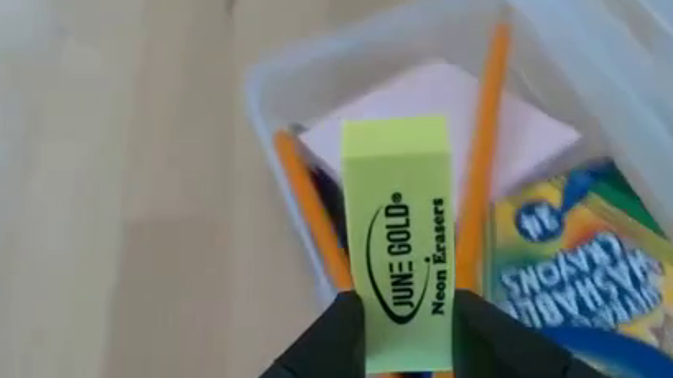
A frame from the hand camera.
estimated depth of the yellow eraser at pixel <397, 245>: 0.10 meters
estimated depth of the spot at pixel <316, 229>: 0.20 meters
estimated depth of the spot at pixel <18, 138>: 0.26 meters
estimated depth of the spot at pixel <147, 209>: 0.23 meters
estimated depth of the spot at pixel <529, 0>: 0.26 meters
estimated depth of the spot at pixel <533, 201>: 0.18 meters
